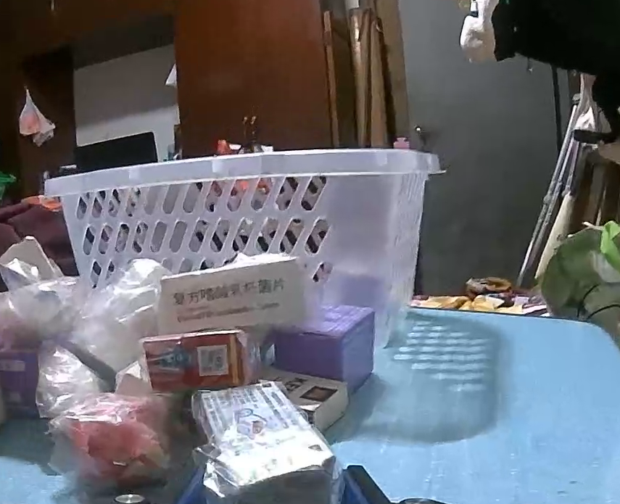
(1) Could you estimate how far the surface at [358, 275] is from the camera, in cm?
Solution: 32.9
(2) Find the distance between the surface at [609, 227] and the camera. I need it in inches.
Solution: 29.0
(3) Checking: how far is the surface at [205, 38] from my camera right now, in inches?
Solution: 101.4
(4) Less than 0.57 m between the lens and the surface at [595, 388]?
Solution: Yes
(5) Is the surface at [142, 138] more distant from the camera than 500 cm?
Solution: No
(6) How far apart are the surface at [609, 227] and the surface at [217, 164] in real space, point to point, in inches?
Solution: 25.8
